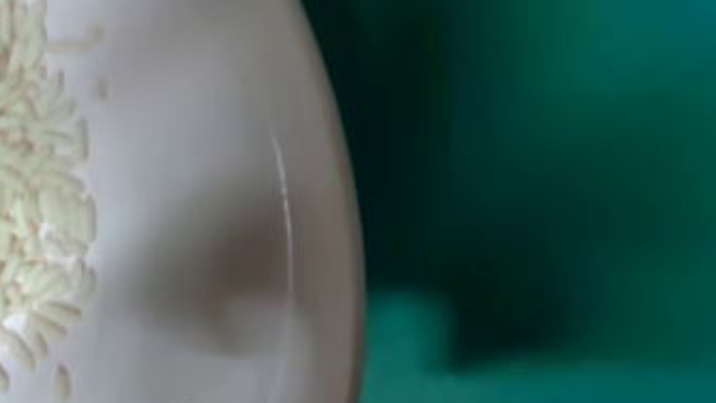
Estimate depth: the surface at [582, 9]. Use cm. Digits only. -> 9.6
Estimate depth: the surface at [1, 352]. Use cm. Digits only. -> 11.1
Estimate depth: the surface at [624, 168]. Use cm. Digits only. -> 10.0
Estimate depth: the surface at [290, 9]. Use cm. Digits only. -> 8.8
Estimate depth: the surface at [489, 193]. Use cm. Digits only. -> 10.3
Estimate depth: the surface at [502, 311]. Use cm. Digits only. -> 10.8
